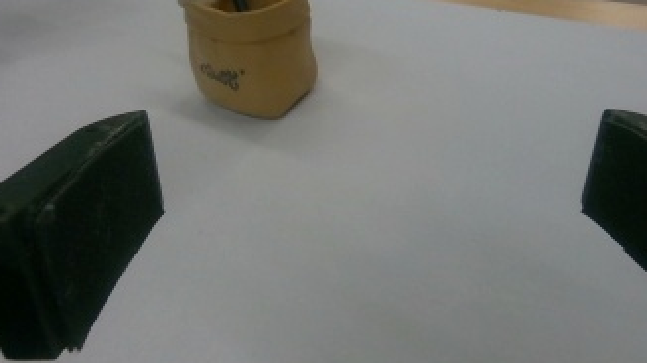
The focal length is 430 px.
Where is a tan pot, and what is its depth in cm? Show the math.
Location: (253, 58)
Endpoints: (191, 51), (308, 37)
Span in pixels = sqrt((308 - 191)^2 + (51 - 37)^2) = 118 px
Actual span ≈ 7.6 cm
Depth = focal length * actual span / span in pixels = 430 * 7.6 / 118 = 27.7 cm
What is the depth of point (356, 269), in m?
0.197
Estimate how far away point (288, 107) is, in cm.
28.8
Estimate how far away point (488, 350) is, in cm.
16.5
